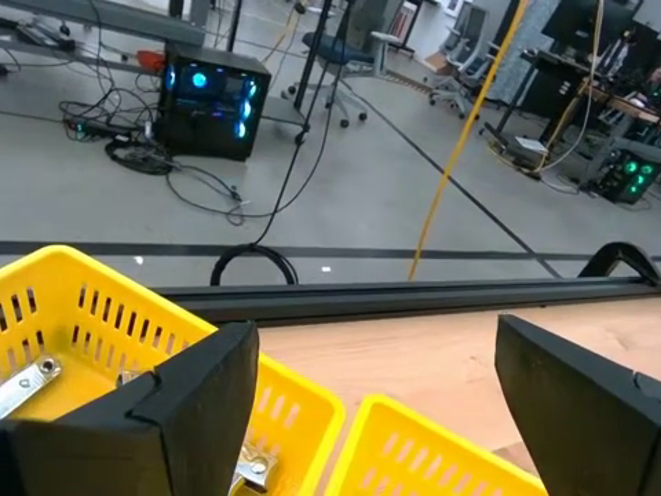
The distance between the lens and the surface at x=271, y=166 is 8 feet.
From the camera's viewpoint, the farther of the surface at x=284, y=234 and the silvery packet at x=8, y=389 is the surface at x=284, y=234.
The distance separating the silvery packet at x=8, y=389 and the surface at x=635, y=234 is roughly 14 feet.
From the viewpoint of this photo, the surface at x=503, y=109 is 16 feet away.
The distance from the camera to the surface at x=606, y=148 is 13 feet.
